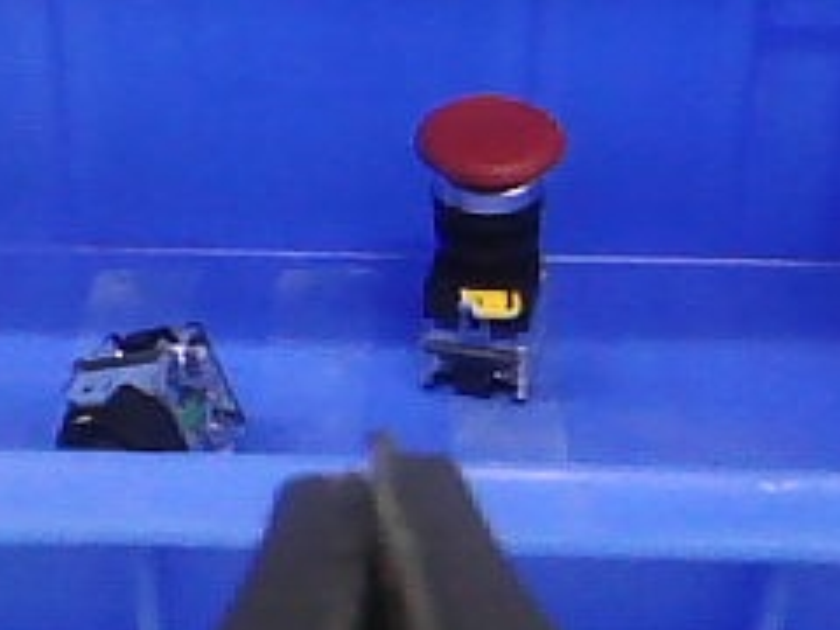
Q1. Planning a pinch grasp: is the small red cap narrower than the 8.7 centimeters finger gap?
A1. Yes.

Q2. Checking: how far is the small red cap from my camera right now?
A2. Approx. 42.3 centimeters.

